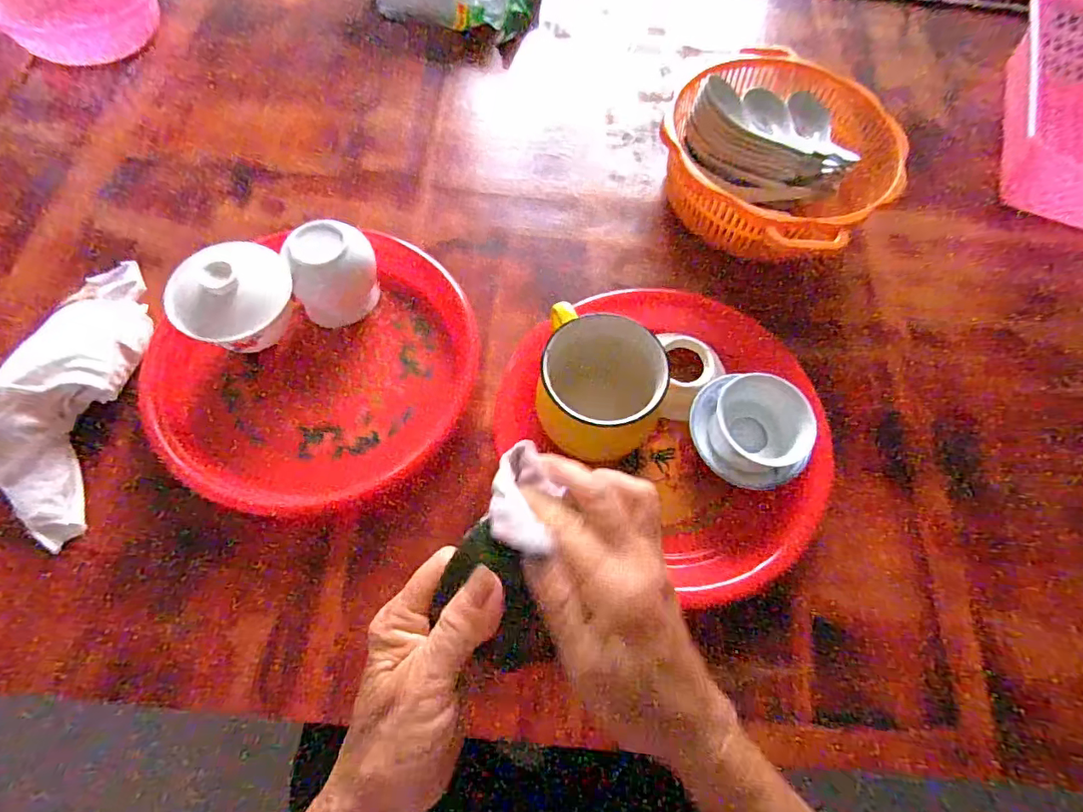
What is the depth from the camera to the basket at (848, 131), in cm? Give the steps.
Opposite edges: (661, 140), (908, 140)
Physical span across the view ≈ 23.8 cm
Span in the image = 908 - 661 = 247 px
Focal length ≈ 540 px
Distance = focal length · physical span / span in the image = 540 · 23.8 / 247 = 52.0 cm
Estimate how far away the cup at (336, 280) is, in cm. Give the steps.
Opposite edges: (329, 219), (329, 328)
Physical span across the view ≈ 9.1 cm
Span in the image = 328 - 219 = 109 px
Distance = focal length · physical span / span in the image = 540 · 9.1 / 109 = 45.1 cm
